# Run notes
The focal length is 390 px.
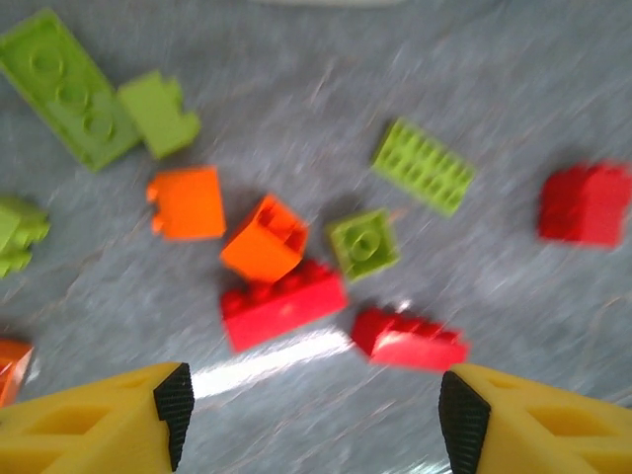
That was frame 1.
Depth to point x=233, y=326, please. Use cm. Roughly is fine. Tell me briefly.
19 centimetres or so.
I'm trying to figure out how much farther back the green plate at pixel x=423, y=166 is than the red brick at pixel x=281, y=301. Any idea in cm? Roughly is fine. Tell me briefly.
About 4 centimetres.
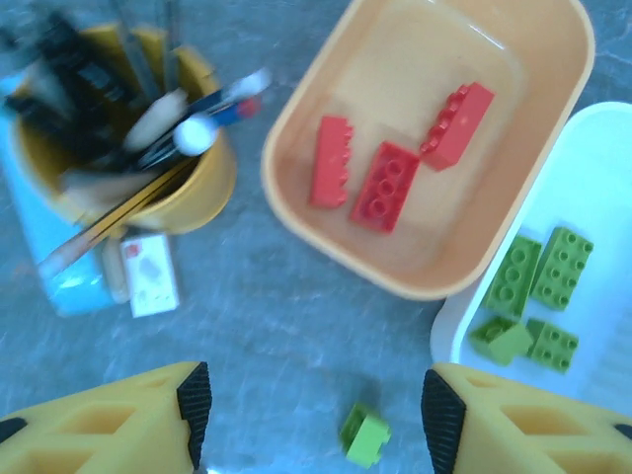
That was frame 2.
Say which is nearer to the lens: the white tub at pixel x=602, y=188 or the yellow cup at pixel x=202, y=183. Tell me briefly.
It's the yellow cup.
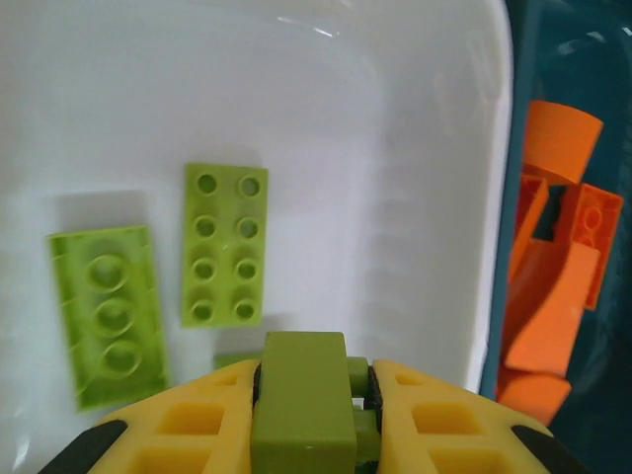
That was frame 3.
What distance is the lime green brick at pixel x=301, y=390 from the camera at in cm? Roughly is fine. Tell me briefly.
Around 7 centimetres.
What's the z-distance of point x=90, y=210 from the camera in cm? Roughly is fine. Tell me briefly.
Its depth is about 14 centimetres.
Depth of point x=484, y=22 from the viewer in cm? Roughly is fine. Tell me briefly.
Depth: 12 centimetres.
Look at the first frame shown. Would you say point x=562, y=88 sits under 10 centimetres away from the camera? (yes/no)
No.
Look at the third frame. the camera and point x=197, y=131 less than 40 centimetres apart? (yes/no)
Yes.
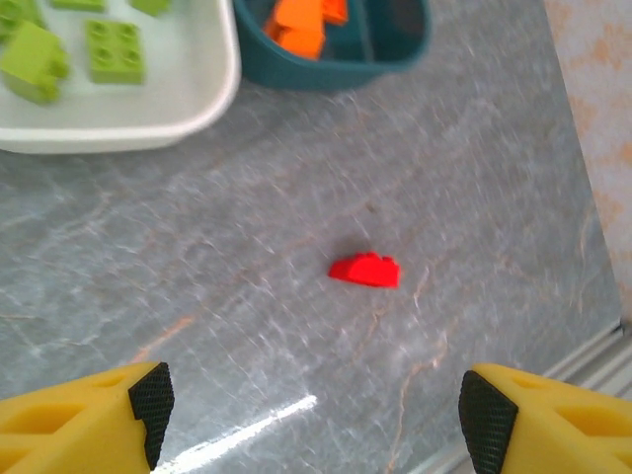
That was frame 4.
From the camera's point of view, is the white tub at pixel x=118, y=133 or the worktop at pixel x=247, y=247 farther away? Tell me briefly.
The worktop is further away.
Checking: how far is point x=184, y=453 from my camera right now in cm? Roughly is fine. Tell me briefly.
Point x=184, y=453 sits about 26 centimetres away.
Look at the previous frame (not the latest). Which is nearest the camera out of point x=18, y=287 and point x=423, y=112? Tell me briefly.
Point x=18, y=287 is the nearer one.
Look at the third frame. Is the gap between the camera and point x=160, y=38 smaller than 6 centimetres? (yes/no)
No.
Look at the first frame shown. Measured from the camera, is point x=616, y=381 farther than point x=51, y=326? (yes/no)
Yes.
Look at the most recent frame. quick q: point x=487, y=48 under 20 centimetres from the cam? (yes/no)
No.
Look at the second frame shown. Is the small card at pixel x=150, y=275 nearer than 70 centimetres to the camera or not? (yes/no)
Yes.
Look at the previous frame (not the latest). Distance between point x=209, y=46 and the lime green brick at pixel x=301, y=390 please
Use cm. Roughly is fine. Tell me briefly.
13 centimetres
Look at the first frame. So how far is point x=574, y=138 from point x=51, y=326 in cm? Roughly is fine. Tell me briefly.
~35 centimetres
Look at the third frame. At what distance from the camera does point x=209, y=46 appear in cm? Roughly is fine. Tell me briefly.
15 centimetres from the camera.
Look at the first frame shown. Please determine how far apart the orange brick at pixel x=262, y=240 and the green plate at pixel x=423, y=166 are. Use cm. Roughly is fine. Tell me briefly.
Estimated: 11 centimetres.
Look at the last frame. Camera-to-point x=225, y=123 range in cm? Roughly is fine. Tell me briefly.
Maybe 29 centimetres.
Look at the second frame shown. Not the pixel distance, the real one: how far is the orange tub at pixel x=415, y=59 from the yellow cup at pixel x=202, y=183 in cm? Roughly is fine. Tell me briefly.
Looks like 21 centimetres.
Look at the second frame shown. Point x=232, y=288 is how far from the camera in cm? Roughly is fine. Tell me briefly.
Roughly 30 centimetres from the viewpoint.
